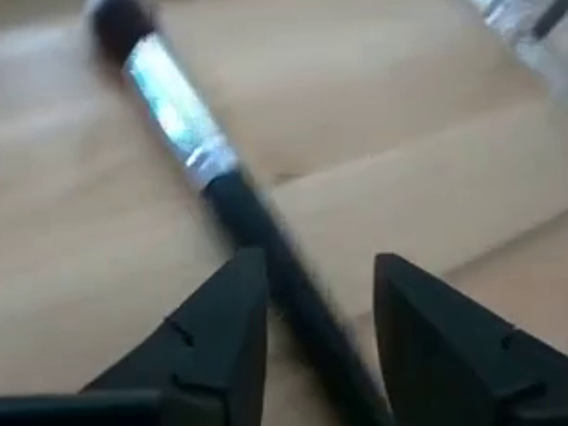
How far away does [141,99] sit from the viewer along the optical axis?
0.156 metres

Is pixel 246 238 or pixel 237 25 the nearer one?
pixel 246 238

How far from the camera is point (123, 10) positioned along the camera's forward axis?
160mm

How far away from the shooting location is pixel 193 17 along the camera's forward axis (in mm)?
183

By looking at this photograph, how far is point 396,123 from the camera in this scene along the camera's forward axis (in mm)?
173

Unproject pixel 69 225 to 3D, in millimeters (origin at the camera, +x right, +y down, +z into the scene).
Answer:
(-50, 3, 140)

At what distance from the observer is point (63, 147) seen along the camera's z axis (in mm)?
151

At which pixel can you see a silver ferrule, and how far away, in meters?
[185,128], 0.149 meters

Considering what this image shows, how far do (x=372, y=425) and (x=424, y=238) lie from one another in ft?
0.170

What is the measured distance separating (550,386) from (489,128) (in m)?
0.126

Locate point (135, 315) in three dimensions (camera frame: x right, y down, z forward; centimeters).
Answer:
(-3.2, 2.2, 13.1)

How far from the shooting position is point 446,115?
0.582 feet

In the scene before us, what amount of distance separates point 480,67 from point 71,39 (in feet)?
0.417

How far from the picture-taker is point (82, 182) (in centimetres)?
14.6

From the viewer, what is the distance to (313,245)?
147 millimetres

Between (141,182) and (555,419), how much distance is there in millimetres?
115

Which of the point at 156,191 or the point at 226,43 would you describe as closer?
the point at 156,191

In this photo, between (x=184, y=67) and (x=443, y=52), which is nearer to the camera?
(x=184, y=67)
